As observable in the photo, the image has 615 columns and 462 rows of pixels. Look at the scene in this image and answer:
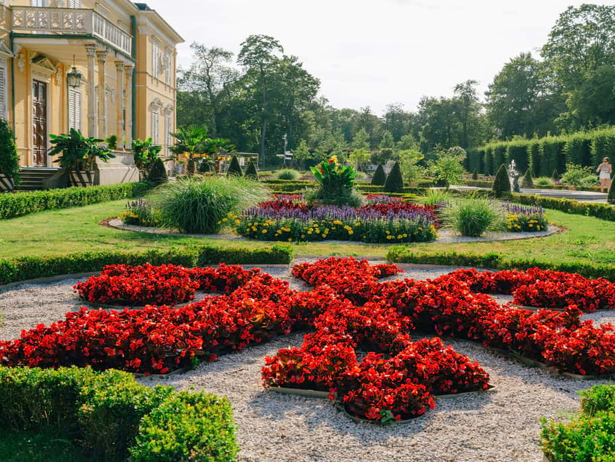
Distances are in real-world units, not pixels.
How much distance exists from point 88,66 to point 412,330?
59.8 ft

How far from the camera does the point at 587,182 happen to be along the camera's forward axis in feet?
101

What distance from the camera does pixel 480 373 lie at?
3.98m

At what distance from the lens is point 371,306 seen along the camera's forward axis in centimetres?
530

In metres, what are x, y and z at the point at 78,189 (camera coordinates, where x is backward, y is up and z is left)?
(-16.56, 1.15, 6.34)

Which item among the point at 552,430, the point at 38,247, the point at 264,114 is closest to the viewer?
the point at 552,430

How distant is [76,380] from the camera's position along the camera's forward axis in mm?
3348

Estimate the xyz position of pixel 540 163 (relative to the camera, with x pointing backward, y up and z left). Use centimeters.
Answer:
(-4186, 488, -1682)

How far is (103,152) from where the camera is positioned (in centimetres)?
1880

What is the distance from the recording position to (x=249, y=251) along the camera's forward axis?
8490mm

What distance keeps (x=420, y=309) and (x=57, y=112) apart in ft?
67.1

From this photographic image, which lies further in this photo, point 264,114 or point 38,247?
point 264,114

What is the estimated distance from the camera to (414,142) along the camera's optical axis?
63.0 meters

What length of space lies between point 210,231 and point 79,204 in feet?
21.3

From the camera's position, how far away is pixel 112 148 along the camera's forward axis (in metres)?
20.7

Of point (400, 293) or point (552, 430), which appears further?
point (400, 293)

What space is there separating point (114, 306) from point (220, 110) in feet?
187

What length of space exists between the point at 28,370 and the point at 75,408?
1.38 feet

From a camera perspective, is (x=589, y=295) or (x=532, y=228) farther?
(x=532, y=228)

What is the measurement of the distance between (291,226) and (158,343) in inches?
282

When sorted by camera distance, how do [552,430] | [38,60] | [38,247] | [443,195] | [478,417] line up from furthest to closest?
[38,60]
[443,195]
[38,247]
[478,417]
[552,430]

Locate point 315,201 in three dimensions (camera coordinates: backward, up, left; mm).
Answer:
(-14182, 714, -197)

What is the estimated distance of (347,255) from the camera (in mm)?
9272
